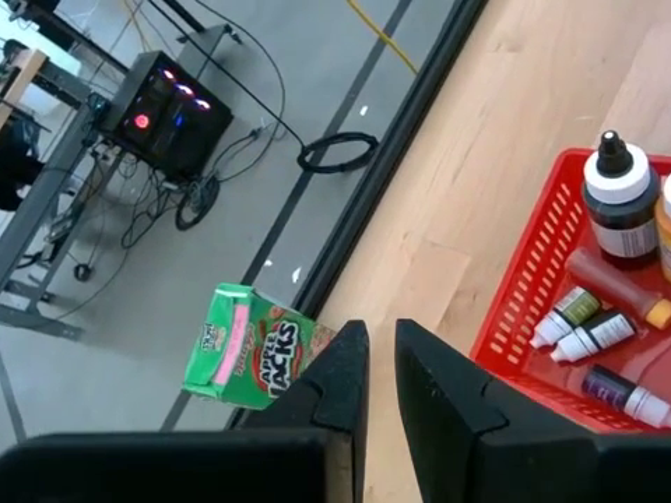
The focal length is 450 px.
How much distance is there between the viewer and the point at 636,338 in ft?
0.866

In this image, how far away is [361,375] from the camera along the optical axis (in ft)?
0.247

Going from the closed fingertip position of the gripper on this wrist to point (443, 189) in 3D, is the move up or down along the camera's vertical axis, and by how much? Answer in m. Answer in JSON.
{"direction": "up", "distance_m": 0.074}

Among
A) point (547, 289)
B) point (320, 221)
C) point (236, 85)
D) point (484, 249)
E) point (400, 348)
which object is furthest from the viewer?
point (236, 85)

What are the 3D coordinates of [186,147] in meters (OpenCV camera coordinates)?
(-0.781, -0.545, 2.366)

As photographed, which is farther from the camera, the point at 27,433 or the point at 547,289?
the point at 27,433

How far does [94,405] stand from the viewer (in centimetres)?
213.7

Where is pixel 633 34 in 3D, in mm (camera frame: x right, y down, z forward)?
(231, -168, 349)

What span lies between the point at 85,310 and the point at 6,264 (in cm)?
48.5

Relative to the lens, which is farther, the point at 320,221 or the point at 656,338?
the point at 320,221

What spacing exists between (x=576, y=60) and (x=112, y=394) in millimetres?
2276

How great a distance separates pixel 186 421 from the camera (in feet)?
5.645

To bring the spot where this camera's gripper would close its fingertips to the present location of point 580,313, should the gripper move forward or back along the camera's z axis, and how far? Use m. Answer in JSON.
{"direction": "forward", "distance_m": 0.164}

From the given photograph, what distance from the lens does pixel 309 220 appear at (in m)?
1.768

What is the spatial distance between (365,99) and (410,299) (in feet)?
5.428

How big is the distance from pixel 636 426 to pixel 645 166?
0.454ft

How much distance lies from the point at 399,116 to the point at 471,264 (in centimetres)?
17.0

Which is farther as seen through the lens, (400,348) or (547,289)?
(547,289)

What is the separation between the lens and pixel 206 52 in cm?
278.5

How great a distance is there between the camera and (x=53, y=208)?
2.403m

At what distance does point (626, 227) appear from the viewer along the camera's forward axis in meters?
0.238

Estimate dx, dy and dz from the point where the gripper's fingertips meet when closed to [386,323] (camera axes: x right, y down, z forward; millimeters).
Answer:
(32, 39, 262)

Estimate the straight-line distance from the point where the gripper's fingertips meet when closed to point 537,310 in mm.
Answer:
222

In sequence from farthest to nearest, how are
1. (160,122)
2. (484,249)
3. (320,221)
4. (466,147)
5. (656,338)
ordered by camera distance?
(160,122) > (320,221) > (466,147) > (484,249) > (656,338)

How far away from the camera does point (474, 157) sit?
1.274 ft

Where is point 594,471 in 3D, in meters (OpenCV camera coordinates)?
(0.020, 0.017, 0.035)
